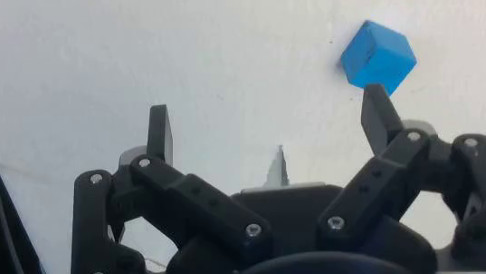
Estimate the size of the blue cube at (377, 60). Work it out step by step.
True span ≈ 6.8 cm
Endpoints: (359, 86), (397, 33)
Apparent span = √((397 − 359)² + (86 − 33)²) = 65 px
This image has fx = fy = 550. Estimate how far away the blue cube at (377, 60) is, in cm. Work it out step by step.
Distance from the camera = focal length × true span / apparent span = 550 × 6.8 / 65 = 57.5 cm
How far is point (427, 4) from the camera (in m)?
0.559
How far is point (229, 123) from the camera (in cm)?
67.1
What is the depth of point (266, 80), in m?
0.625
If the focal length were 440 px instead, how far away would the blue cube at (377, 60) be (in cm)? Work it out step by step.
Distance from the camera = focal length × true span / apparent span = 440 × 6.8 / 65 = 46.0 cm
